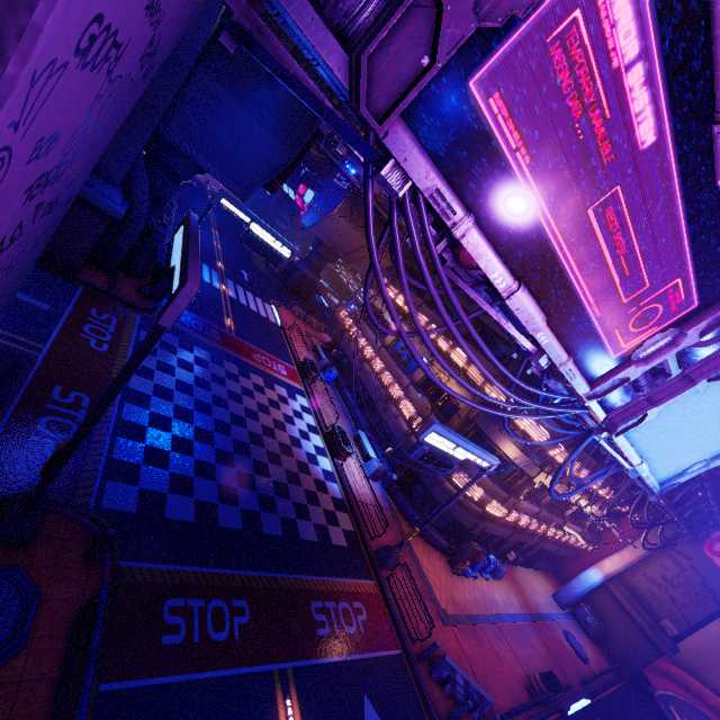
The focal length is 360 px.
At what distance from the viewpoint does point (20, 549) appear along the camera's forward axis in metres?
7.96

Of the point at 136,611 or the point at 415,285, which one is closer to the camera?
the point at 415,285

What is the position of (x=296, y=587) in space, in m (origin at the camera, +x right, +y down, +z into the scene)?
(-2.22, 7.96, 12.59)

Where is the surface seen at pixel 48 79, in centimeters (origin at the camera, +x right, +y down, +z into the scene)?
(-157, -142, 182)

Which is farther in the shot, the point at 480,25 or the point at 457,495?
the point at 457,495

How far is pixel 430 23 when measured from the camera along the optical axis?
2.79 m

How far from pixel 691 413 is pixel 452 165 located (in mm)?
9964

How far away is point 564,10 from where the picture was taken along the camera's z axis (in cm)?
300

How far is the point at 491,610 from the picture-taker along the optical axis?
2055cm

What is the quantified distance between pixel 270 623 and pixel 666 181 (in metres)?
13.7

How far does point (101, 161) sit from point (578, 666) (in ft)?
126

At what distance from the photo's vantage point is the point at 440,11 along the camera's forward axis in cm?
273

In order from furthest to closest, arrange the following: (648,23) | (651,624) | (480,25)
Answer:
(651,624) > (648,23) > (480,25)

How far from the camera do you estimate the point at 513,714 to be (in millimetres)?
15070

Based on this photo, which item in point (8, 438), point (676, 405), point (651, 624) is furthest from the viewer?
point (651, 624)

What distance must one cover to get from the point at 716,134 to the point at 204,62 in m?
17.5

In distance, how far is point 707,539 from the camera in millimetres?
27516

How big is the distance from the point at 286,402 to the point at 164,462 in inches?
405

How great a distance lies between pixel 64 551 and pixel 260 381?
557 inches

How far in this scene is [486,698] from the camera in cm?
1348

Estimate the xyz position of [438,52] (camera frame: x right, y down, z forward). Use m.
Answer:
(0.62, -2.44, 2.85)

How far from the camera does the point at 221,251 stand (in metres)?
38.2
